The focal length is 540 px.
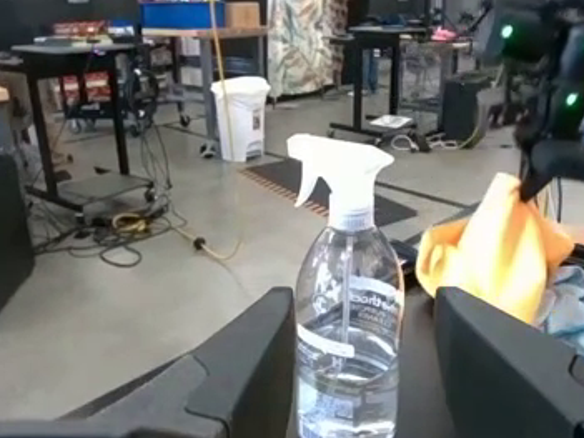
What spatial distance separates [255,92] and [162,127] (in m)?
1.602

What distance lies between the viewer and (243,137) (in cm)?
408.9

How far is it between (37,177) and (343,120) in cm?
281.9

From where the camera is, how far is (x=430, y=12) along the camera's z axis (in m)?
4.546

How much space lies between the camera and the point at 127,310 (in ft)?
7.498

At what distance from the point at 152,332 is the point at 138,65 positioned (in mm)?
1815

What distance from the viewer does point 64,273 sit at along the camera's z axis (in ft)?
8.578

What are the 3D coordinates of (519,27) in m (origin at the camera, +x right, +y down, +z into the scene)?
(0.225, -0.189, 0.517)

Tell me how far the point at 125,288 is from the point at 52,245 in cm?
67.4

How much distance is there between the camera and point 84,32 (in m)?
3.000

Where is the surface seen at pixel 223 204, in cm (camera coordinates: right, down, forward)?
(-42.2, -9.4, 341.2)

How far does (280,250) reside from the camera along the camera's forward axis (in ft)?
9.086

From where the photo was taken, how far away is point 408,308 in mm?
636

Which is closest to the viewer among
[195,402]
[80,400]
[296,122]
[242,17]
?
[195,402]

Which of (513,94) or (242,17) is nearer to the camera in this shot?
(513,94)

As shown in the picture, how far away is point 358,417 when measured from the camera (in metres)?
0.410

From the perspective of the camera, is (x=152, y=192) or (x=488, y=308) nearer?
(x=488, y=308)

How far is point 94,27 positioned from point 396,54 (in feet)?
8.492

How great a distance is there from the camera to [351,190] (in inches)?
14.45

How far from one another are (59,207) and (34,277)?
2.523 feet

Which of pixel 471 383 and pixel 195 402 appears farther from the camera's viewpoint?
pixel 471 383

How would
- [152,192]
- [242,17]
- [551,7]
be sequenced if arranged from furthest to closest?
[242,17]
[152,192]
[551,7]

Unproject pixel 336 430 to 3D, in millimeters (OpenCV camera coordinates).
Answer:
(35, 163, 416)
